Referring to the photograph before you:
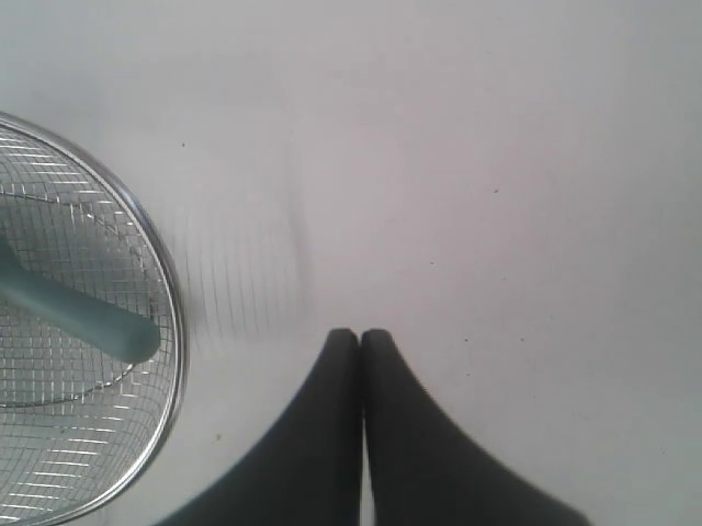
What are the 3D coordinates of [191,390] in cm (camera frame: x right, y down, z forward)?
(-8.6, 8.3, 29.6)

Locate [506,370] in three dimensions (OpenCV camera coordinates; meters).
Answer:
(0.077, 0.065, 0.266)

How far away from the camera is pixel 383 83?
26.2 centimetres

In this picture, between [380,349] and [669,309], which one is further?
[669,309]

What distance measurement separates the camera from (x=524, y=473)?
0.270 meters

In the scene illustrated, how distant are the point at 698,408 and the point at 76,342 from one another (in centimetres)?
31.5

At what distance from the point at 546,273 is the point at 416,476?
21.1 centimetres

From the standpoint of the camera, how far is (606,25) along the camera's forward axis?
244mm

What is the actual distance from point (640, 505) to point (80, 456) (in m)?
0.296

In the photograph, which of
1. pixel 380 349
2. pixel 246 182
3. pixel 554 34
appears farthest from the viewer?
pixel 246 182

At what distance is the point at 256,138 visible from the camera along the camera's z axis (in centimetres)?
27.5

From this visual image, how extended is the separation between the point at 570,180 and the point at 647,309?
7.0 cm

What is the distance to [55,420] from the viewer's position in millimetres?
308

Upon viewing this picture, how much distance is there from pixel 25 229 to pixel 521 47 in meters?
0.272

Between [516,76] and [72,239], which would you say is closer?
[516,76]

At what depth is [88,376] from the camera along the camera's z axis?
30.0cm

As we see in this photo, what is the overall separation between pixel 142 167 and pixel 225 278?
0.241 feet

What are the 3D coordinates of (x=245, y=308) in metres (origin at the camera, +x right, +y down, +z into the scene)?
(-0.055, 0.037, 0.286)

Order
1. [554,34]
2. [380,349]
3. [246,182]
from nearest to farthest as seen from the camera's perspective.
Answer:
[380,349] → [554,34] → [246,182]

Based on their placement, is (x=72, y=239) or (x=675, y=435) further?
(x=72, y=239)

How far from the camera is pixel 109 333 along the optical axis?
0.264 metres

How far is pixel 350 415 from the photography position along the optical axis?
10.0 cm

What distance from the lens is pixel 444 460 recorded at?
0.229ft
